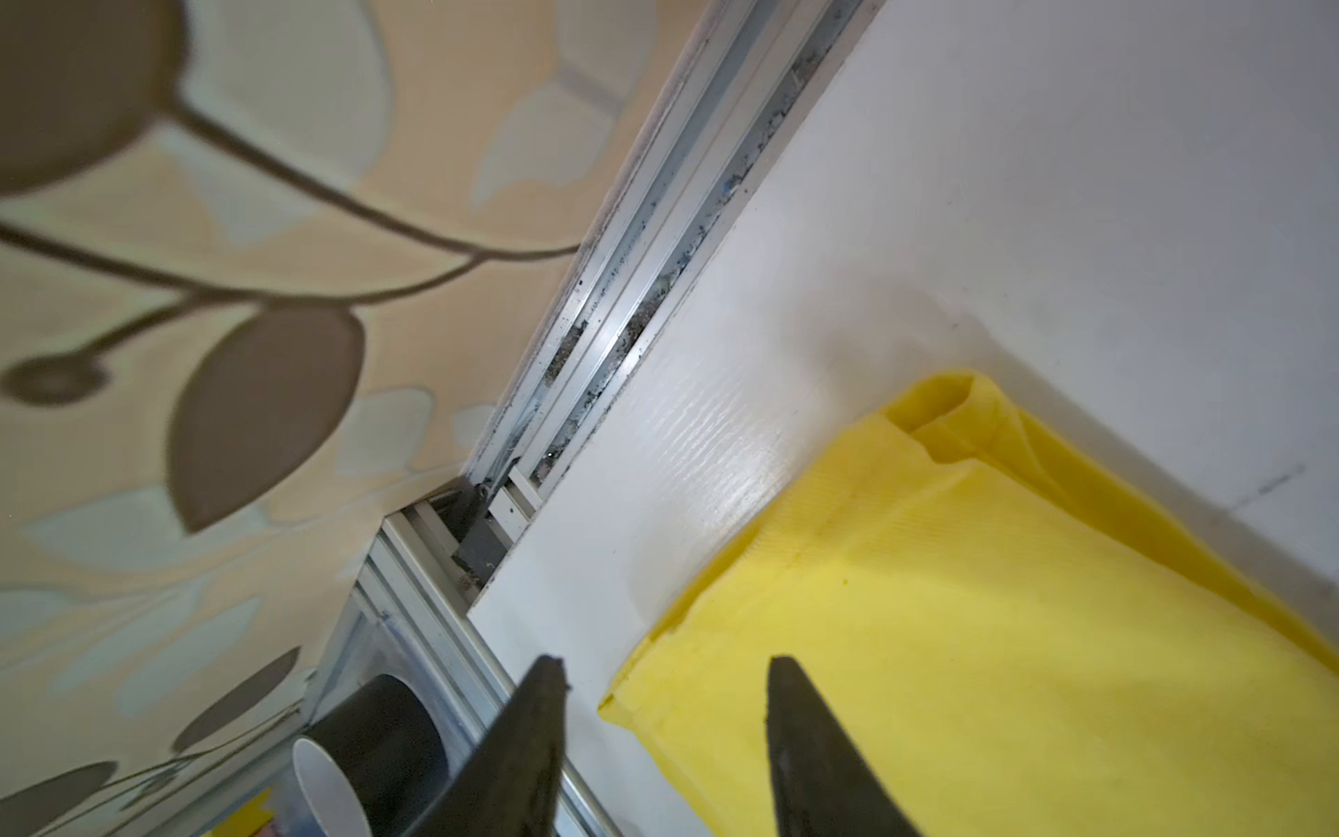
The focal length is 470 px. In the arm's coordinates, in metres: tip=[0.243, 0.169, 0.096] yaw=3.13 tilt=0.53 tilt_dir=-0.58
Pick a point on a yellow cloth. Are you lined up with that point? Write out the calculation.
Yellow cloth: pixel (1053, 669)
Where the gripper would land: (759, 536)
Offset right in the image: about 0.082 m
Offset up in the image: about -0.020 m
Image right, in the arm's axes = (cos(yaw), sin(yaw)) = (cos(3.13), sin(3.13)) = (-1.000, 0.012)
Image up, in the arm's axes = (-sin(yaw), cos(yaw)) = (-0.012, -1.000)
Move = offset right * image right + offset up * image up = 0.082 * (-1.000, 0.012) + (-0.020) * (-0.012, -1.000) = (-0.082, 0.021) m
New position = tip + move = (0.243, 0.169) + (-0.082, 0.021) = (0.161, 0.190) m
Length of the move = sqrt((-0.082)^2 + 0.021^2) = 0.085 m
Lined up (within 0.02 m)? 0.085 >= 0.02, so no
